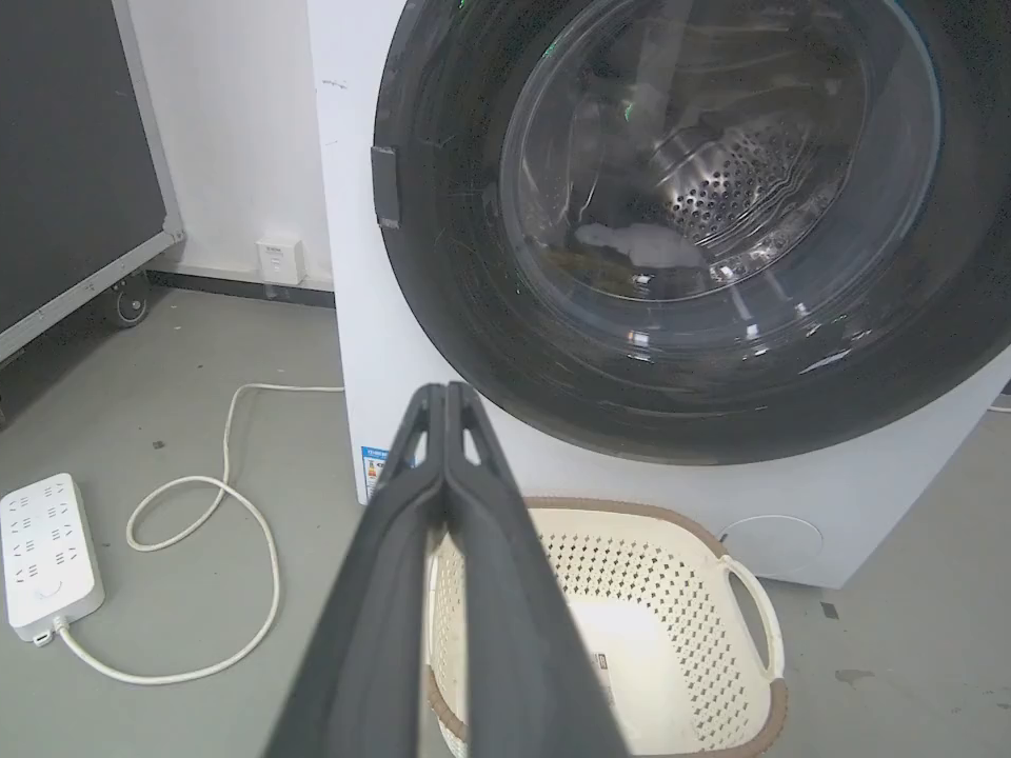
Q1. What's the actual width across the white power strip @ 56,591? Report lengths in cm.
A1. 10.2 centimeters.

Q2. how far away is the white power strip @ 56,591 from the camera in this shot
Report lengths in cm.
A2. 59.2 centimeters.

